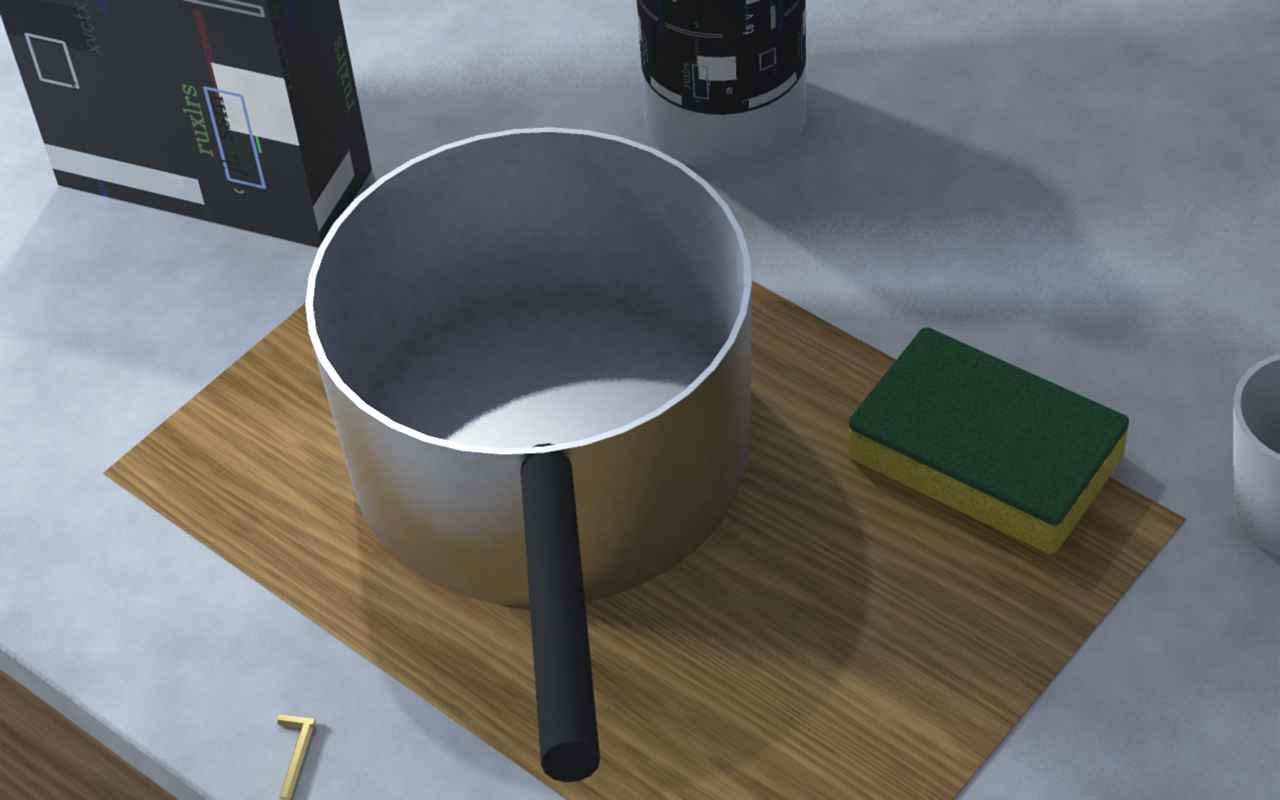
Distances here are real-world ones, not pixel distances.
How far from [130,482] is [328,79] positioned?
0.23 metres

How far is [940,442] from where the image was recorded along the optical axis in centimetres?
109.4

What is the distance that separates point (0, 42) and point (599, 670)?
0.57 metres

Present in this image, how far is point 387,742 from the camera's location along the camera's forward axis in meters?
1.04

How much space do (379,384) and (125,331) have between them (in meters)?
0.14

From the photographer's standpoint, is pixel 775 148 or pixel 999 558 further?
pixel 775 148

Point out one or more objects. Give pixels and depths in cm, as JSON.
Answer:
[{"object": "pot", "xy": [528, 351], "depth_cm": 117.8}, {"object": "hex key", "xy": [297, 752], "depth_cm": 103.3}]

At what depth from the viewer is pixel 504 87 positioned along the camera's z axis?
51.74 inches

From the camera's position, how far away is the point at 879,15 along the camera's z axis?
1.34 m

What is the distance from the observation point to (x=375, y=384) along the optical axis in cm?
116.5

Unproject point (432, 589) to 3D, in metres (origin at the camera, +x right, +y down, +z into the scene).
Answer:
(-0.096, 0.088, 1.091)

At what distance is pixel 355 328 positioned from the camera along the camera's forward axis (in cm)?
112.7

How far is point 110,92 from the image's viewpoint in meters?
1.21

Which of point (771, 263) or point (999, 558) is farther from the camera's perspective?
point (771, 263)

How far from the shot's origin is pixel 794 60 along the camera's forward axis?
4.033 ft

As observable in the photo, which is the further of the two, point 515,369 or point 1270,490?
point 515,369

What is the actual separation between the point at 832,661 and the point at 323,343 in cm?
27.2

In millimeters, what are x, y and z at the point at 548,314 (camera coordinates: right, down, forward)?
(-46, -43, 1194)
